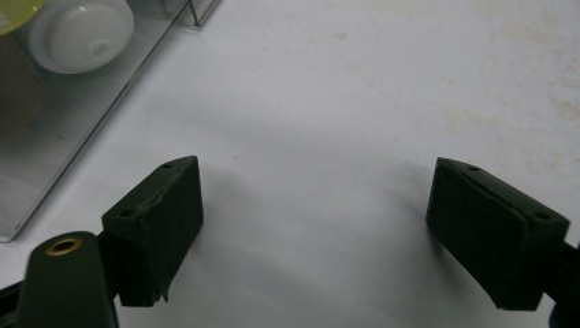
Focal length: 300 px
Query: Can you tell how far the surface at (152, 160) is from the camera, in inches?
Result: 4.5 inches
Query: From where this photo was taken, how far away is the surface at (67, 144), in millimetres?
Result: 116 millimetres
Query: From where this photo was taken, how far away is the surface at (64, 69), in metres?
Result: 0.110 metres
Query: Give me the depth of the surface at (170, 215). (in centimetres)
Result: 7.1 centimetres
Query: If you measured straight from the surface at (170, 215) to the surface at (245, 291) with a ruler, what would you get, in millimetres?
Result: 38 millimetres
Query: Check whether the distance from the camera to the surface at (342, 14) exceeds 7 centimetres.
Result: yes
